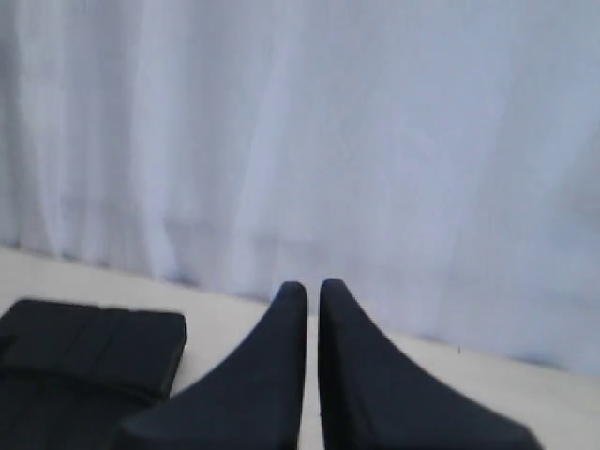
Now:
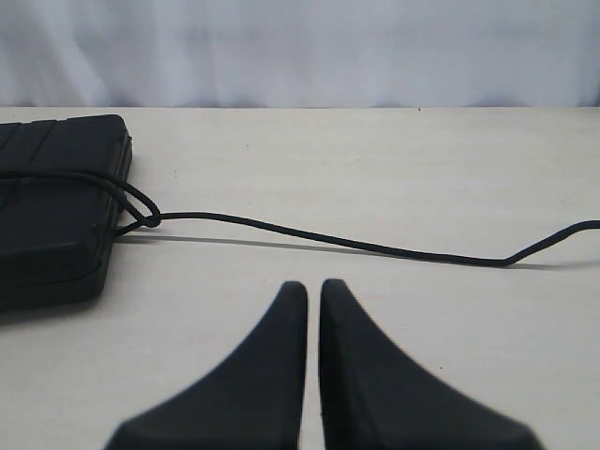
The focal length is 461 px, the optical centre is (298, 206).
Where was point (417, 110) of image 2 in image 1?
[457, 350]
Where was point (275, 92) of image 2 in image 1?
hidden
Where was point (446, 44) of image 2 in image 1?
[493, 297]
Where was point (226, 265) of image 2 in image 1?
out of view
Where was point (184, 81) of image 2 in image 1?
[245, 274]
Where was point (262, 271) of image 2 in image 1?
out of view
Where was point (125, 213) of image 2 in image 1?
hidden
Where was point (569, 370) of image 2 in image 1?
out of view
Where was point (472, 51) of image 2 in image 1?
[517, 308]
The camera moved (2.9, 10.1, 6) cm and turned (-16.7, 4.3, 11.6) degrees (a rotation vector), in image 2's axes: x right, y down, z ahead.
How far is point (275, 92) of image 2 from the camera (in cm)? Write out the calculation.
In image 1: hidden, so can't triangulate
Estimated depth ≈ 70.2 cm
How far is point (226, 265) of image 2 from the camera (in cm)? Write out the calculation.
In image 1: out of view, so can't triangulate
Estimated depth ≈ 41.3 cm
